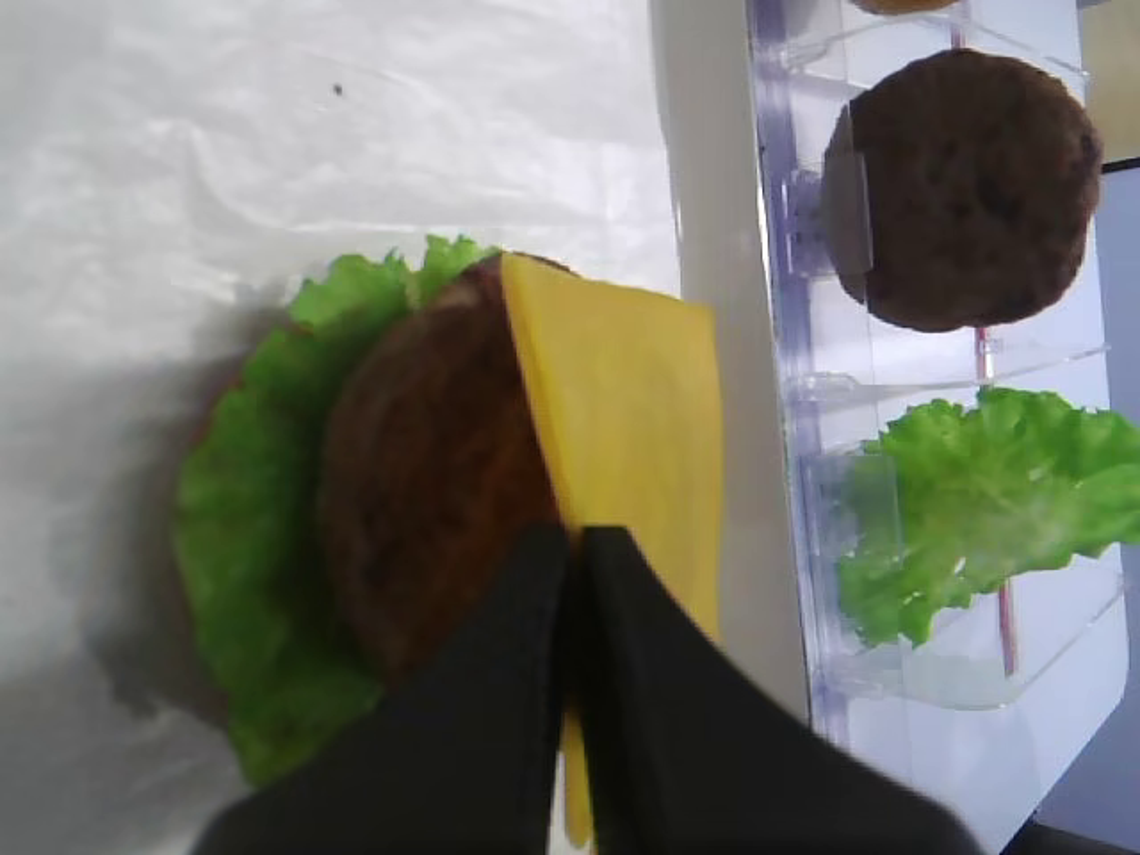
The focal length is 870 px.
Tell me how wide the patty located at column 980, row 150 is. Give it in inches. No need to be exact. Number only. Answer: 3
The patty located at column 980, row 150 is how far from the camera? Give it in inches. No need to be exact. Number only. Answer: 11
